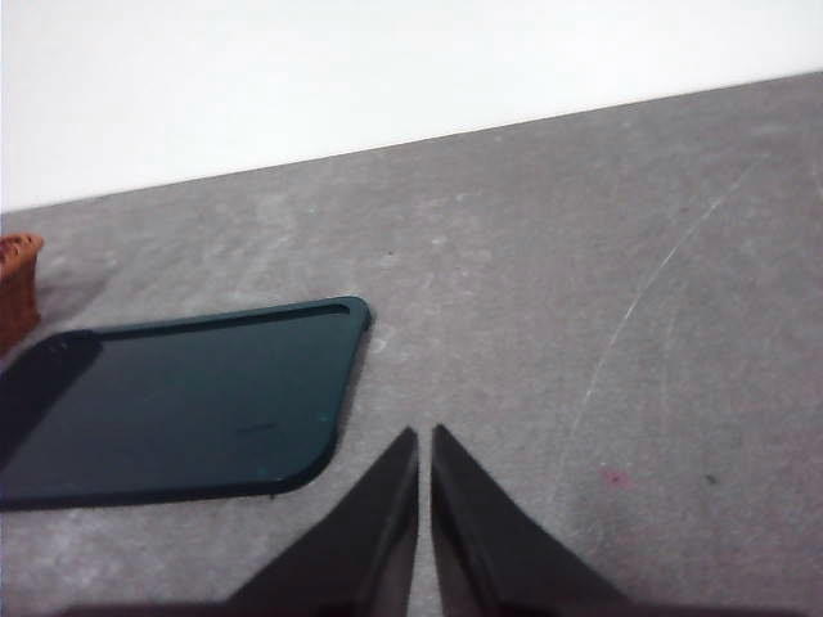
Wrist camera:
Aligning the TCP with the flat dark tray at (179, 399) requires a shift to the left.
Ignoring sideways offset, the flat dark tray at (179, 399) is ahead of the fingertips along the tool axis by 205 mm.
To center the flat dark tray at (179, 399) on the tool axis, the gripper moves 148 mm left and 108 mm down.
